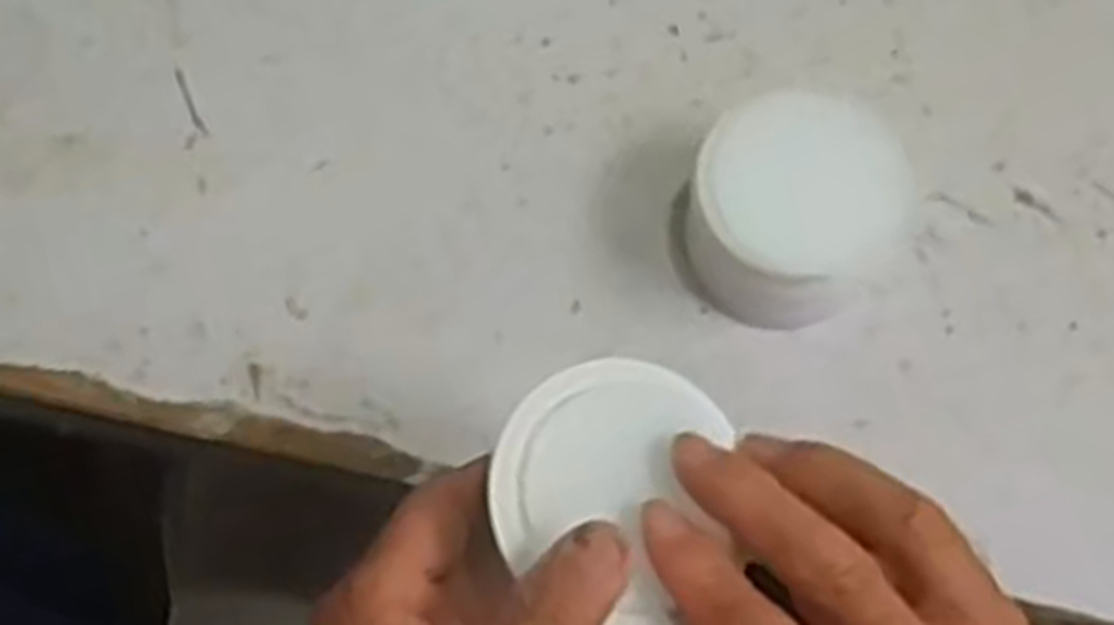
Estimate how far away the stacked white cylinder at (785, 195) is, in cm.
44.8
